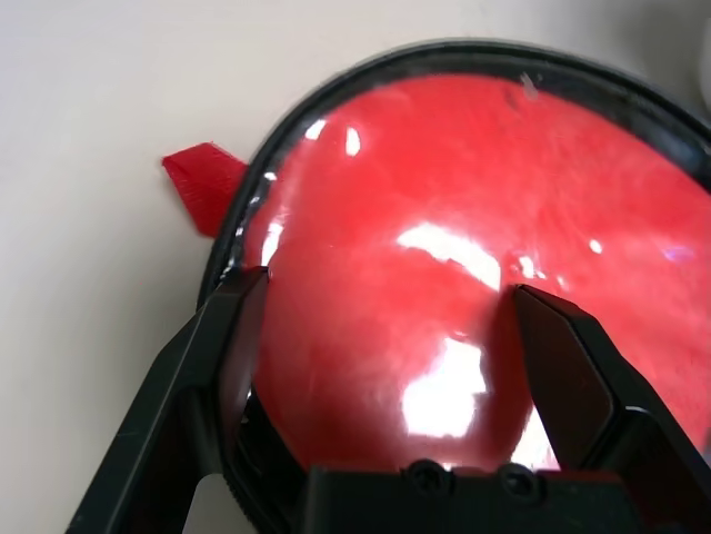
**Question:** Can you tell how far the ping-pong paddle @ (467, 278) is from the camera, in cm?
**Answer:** 13.3 cm.

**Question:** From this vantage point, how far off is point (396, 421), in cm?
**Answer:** 12.0 cm.

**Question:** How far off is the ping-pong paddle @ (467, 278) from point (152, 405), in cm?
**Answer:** 9.2 cm.

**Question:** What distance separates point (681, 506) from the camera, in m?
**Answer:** 0.068 m.

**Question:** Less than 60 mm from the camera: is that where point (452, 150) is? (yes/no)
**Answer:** No.

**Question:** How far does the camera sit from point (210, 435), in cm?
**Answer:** 8.2 cm.

